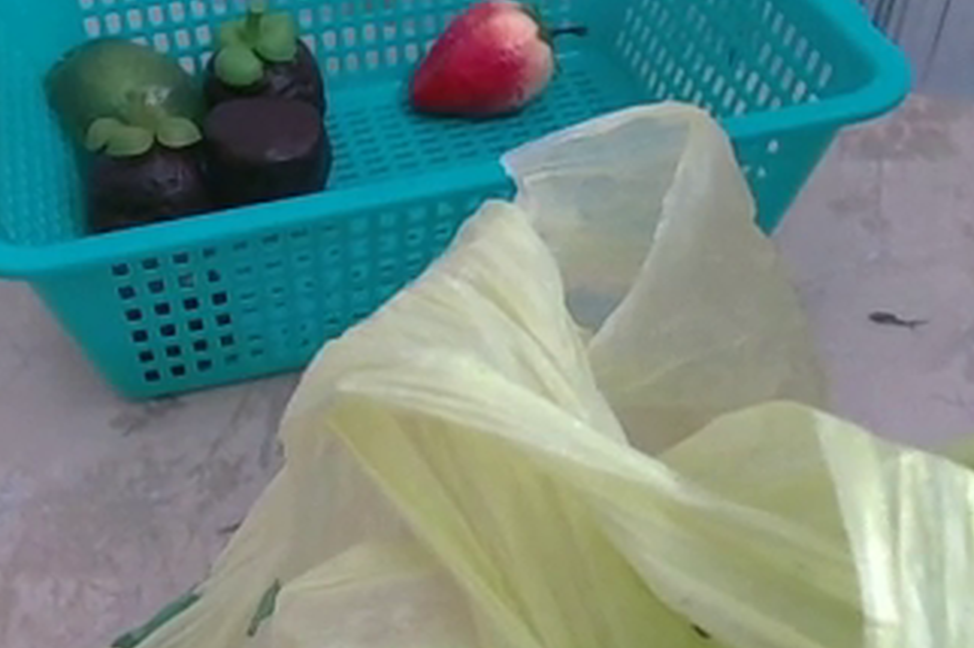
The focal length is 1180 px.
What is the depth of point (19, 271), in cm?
38.4
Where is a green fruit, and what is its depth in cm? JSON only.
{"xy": [116, 86], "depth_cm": 54.0}
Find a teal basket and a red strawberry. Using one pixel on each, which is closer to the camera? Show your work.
Teal basket: pixel (373, 267), depth ≈ 43.4 cm
Red strawberry: pixel (479, 56), depth ≈ 57.4 cm
Compare the depths: 43.4 < 57.4
Closer: teal basket
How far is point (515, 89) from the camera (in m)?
0.58
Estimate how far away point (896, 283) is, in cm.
50.8
